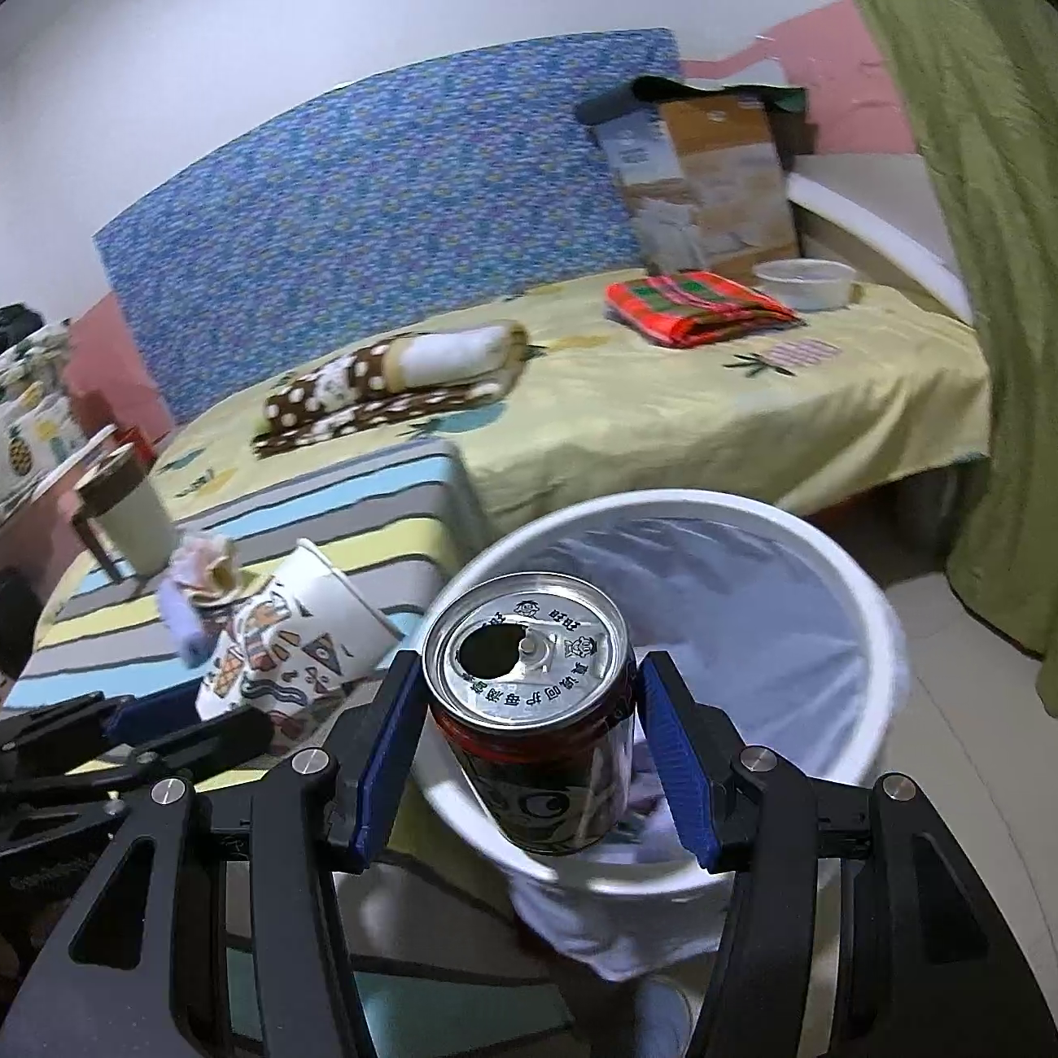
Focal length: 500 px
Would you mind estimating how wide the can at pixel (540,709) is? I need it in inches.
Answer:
About 1.8 inches
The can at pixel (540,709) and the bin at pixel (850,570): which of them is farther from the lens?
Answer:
The bin
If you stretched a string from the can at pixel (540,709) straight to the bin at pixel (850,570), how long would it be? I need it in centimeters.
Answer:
About 20.3 centimeters
